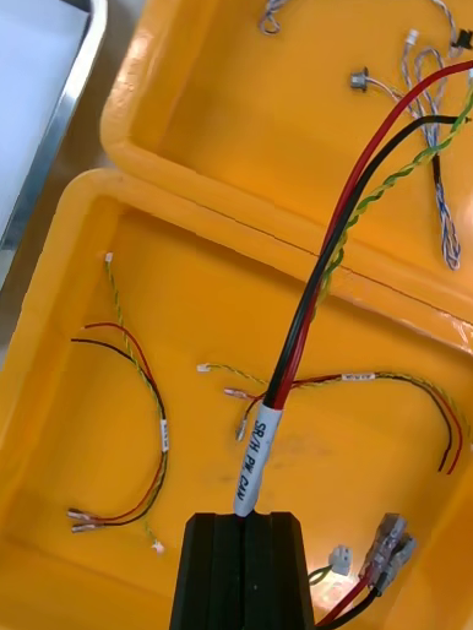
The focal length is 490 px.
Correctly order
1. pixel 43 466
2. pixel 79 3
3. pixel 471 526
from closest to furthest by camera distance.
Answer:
pixel 79 3
pixel 471 526
pixel 43 466

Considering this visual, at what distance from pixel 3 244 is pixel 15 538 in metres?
0.224

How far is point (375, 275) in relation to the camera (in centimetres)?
27.0

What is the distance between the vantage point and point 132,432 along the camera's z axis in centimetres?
35.5

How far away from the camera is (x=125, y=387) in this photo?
1.145ft

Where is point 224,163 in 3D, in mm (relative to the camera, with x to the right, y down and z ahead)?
(-8, -102, 320)

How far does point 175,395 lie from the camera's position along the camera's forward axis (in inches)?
13.75

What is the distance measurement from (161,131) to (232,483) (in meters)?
0.254

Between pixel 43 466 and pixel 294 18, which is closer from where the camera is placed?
pixel 294 18

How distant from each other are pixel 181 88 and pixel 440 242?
202mm

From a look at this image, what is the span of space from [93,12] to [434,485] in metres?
0.393

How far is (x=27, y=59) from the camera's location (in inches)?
12.09

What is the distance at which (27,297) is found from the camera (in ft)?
0.895

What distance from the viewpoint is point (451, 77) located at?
0.306 meters

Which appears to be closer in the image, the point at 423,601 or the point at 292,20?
the point at 292,20

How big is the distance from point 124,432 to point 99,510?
6.6 cm

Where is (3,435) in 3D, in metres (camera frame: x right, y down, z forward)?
(-0.138, 0.071, 0.289)

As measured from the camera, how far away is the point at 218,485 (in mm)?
363

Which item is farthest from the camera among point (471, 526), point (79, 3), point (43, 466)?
point (43, 466)

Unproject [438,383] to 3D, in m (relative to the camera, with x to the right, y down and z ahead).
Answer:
(0.145, 0.049, 0.348)

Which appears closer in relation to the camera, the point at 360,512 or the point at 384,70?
the point at 384,70

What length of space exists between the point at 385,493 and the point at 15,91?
38.3 centimetres

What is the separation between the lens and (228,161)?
1.049 ft
